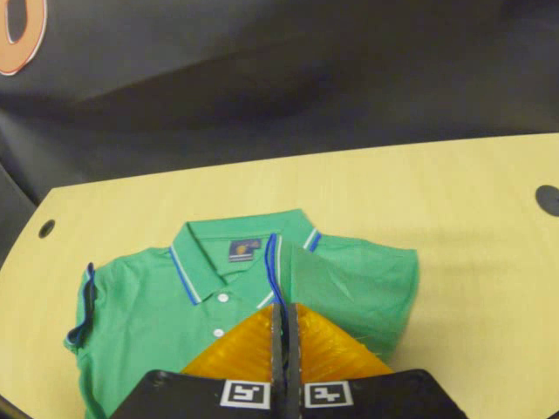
* **true distance the spot at x=484, y=93 to the spot at x=385, y=53:** 0.159 metres
* **the spot at x=484, y=93 depth from viewpoint:** 0.275 metres
* **the spot at x=337, y=385 observed depth:** 0.067 metres
* **measured depth of the spot at x=160, y=18:** 0.259 metres
* **the spot at x=385, y=53 range from camera:** 0.268 metres
* **the spot at x=359, y=374 depth value:** 0.080 metres
* **the spot at x=294, y=199 camera range:** 0.347 metres
* **the spot at x=362, y=314 z distance from camera:** 0.213 metres
